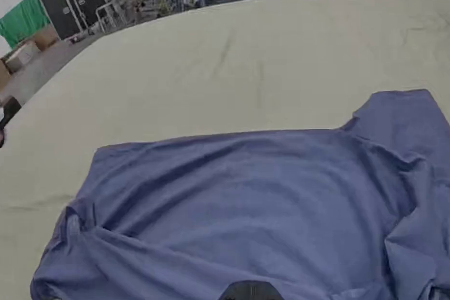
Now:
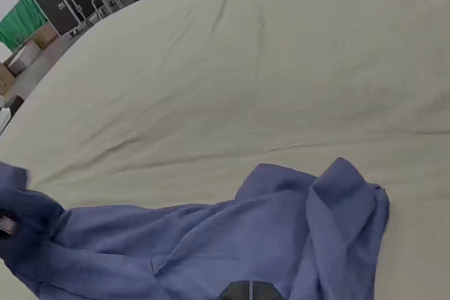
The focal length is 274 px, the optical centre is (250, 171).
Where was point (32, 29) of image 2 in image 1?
[34, 28]
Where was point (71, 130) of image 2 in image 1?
[68, 154]
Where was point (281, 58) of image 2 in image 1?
[278, 115]
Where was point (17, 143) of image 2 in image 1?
[10, 153]
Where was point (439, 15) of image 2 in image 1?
[431, 81]
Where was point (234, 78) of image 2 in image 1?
[232, 130]
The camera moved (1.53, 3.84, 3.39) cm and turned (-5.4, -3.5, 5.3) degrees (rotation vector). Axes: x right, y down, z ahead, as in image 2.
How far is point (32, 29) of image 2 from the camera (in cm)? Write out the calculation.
Same point in image 1: (34, 28)
Lens distortion: too large to triangulate
Depth by eye ≈ 563.1 cm
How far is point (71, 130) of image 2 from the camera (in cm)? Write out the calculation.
Same point in image 1: (68, 154)
Lens distortion: too large to triangulate
Depth by eye ≈ 55.0 cm
